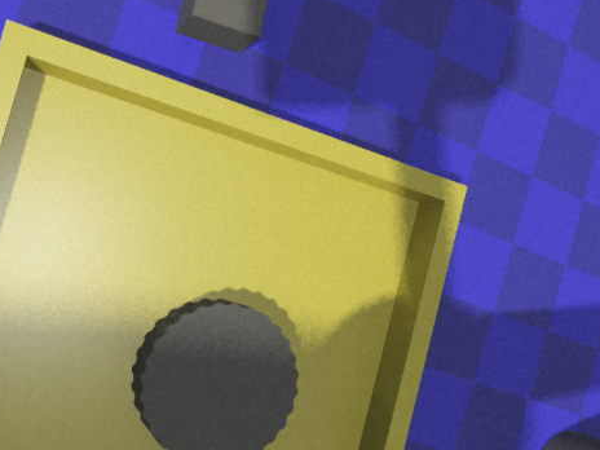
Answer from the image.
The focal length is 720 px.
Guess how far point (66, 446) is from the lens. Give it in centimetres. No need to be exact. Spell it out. twenty centimetres
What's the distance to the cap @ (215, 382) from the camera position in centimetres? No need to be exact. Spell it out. twenty-one centimetres
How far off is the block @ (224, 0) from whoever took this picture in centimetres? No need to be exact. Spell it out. twenty centimetres
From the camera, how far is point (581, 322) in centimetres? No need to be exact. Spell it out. twenty-eight centimetres
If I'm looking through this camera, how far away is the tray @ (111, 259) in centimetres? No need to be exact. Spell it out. twenty-one centimetres
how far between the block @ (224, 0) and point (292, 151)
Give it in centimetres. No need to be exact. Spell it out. five centimetres
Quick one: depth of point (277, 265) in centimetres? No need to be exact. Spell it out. twenty-three centimetres
